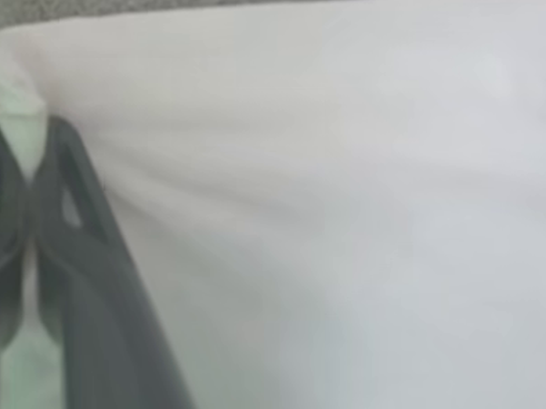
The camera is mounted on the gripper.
What's the depth to the surface at (485, 278)? [centimetres]
=> 12.0 centimetres
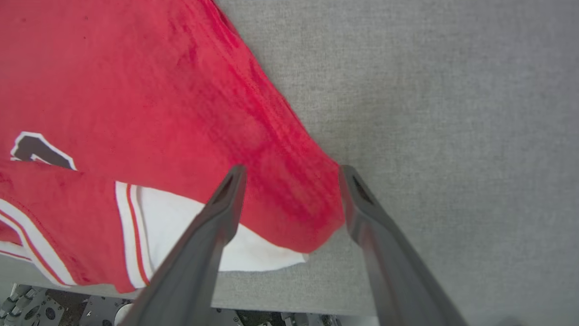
What's the depth to the surface at (294, 197)? [centimetres]
=> 15.5 centimetres
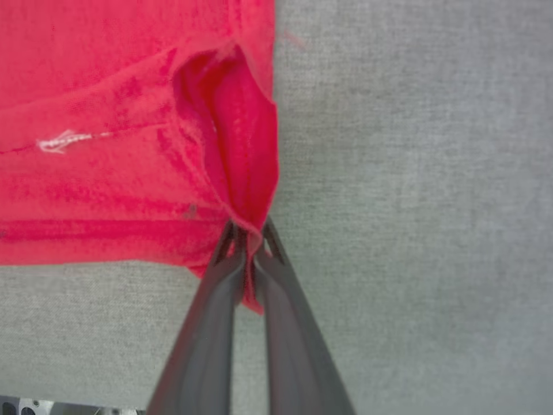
What's the depth to the surface at (446, 137)? [centimetres]
=> 11.5 centimetres
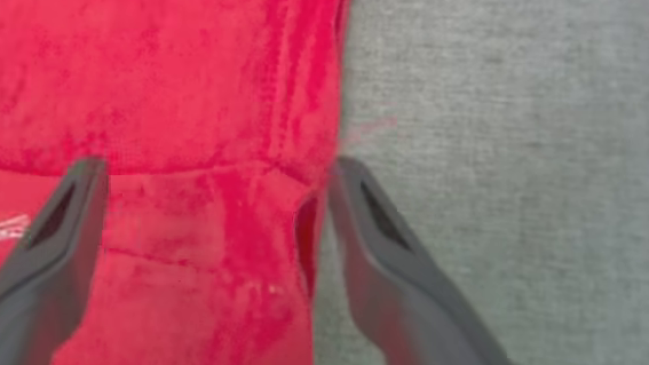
What's the depth to the surface at (648, 156)? [centimetres]
=> 13.3 centimetres
